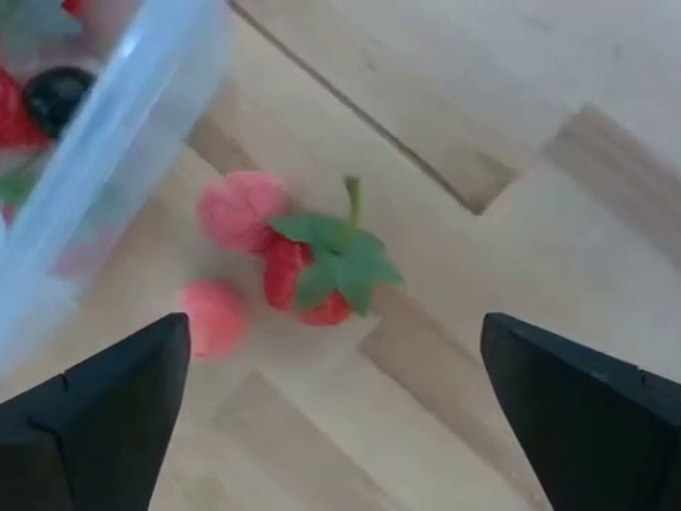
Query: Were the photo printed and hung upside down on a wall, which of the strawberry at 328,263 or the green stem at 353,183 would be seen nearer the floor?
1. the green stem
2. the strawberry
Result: 1.
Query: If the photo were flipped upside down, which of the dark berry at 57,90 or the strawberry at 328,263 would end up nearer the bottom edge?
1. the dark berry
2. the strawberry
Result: 1.
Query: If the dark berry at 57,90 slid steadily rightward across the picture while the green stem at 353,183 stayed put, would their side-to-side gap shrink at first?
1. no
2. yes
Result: 2.
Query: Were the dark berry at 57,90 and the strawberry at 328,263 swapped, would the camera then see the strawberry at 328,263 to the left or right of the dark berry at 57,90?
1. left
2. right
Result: 1.
